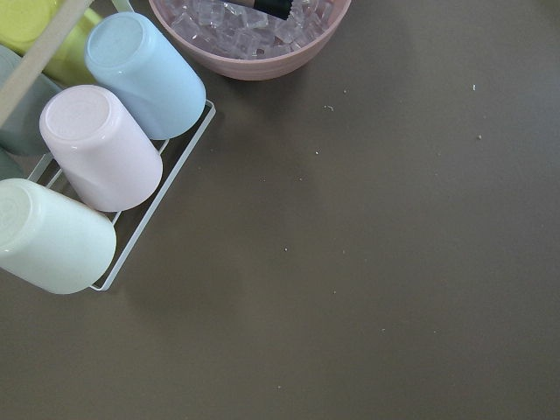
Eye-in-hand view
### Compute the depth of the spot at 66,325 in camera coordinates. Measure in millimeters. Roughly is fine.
404

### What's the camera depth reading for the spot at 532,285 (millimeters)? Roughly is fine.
417

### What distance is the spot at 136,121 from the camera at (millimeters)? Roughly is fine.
329

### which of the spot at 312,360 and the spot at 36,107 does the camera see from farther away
spot at 312,360

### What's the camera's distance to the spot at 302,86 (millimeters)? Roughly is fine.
457

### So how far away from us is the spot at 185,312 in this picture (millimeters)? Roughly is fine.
408

